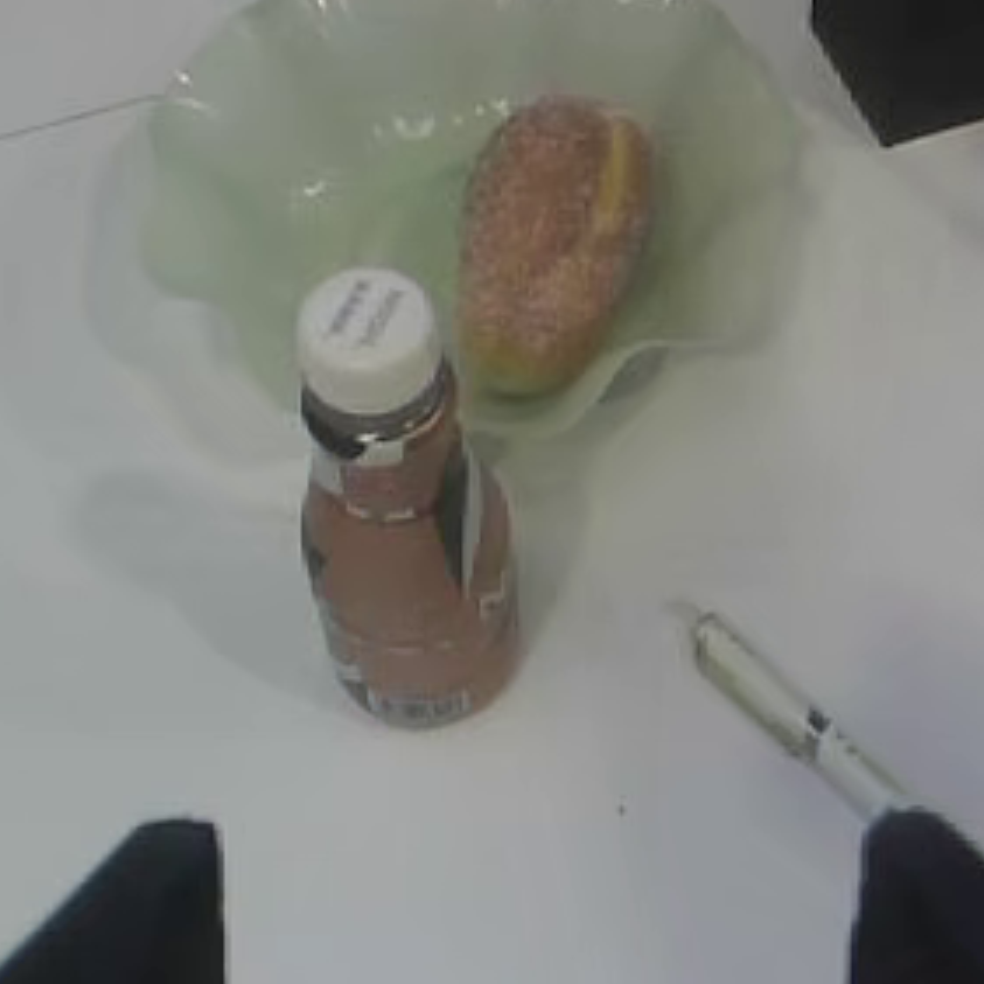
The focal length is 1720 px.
How far back from the lens is the pen?
About 50.0cm.
Before I do anything, I need to know how wide the bottle is.
About 5.1cm.
camera to the bottle distance pls
About 43.4cm.
